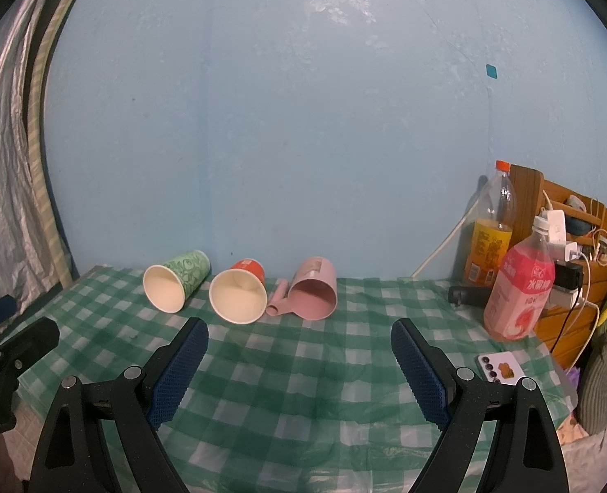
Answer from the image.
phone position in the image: [500, 369]
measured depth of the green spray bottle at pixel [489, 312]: not in frame
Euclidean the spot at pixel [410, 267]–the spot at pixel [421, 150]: 237 mm
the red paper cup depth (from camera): 384 mm
